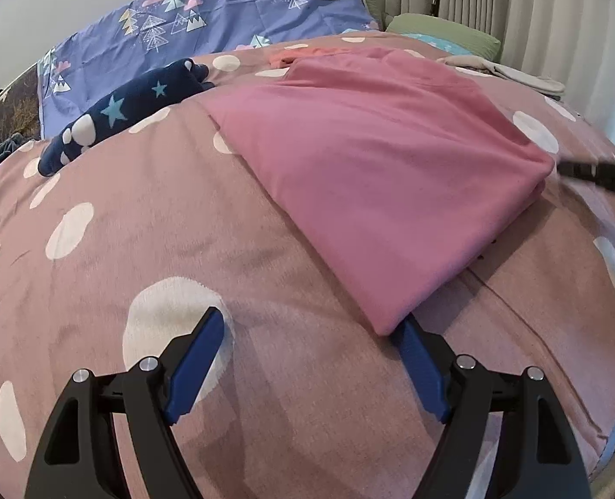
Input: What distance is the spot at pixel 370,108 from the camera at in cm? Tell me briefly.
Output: Approximately 18.1 centimeters.
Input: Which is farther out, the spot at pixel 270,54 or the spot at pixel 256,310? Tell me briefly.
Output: Probably the spot at pixel 270,54.
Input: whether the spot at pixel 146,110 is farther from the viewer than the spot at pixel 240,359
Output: yes
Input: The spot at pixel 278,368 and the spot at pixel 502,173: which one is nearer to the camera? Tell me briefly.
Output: The spot at pixel 278,368.
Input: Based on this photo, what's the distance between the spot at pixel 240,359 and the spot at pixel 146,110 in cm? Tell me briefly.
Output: Just about 43.0 centimeters.
